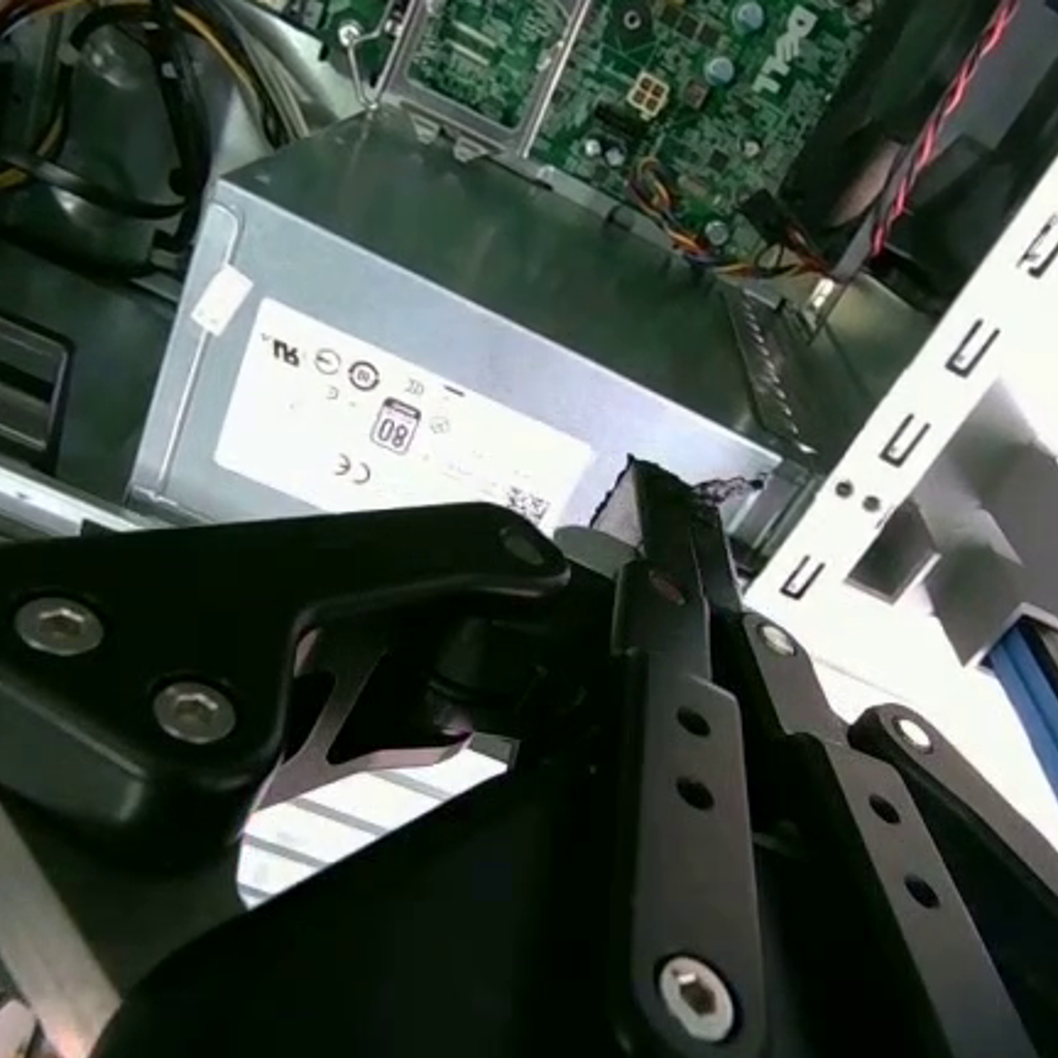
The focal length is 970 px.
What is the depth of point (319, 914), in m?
0.066
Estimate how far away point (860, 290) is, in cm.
27.6
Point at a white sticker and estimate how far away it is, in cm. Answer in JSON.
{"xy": [228, 287], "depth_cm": 20.1}
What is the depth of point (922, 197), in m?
0.190
